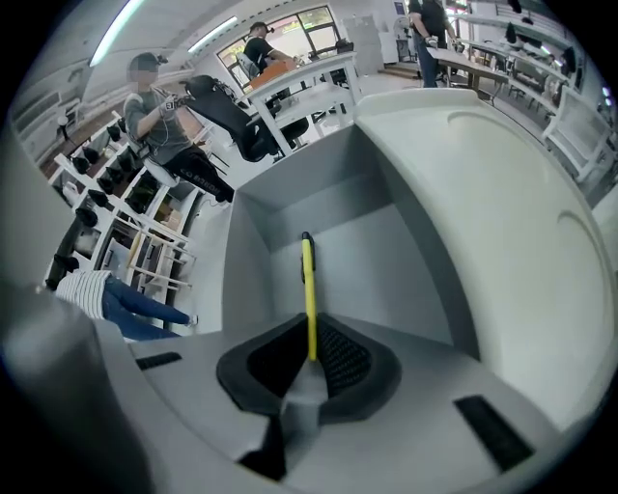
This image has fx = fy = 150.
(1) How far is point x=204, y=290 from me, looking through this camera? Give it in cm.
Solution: Looks like 109.8 cm.
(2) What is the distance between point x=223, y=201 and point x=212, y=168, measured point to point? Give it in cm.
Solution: Close to 42.0 cm.
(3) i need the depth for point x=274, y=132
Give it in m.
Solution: Maybe 0.702 m.
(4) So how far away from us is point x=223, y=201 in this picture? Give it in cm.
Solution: It's 142.5 cm away.
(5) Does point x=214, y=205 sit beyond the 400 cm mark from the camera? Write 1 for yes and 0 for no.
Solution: 0
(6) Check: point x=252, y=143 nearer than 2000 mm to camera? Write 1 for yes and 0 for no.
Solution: 1
